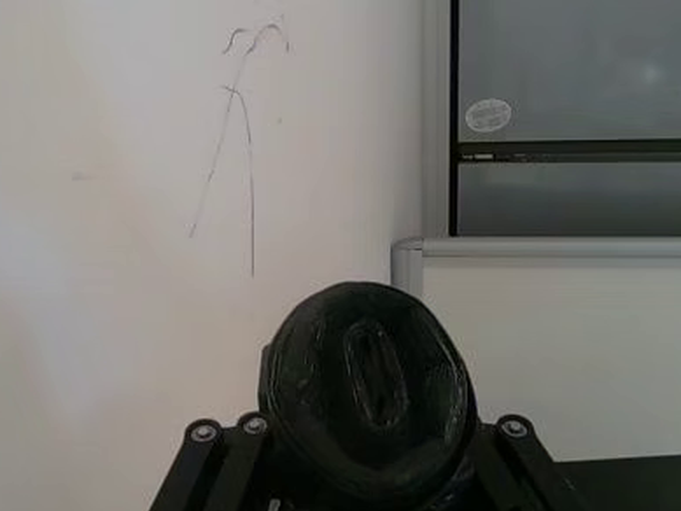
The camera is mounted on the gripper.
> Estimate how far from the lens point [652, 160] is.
115.0 cm
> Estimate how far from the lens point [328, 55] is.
59.0 cm
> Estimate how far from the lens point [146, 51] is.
31.1 cm
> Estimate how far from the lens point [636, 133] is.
114.9 cm
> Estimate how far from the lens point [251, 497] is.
14.3 cm
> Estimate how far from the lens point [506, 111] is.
116.8 cm
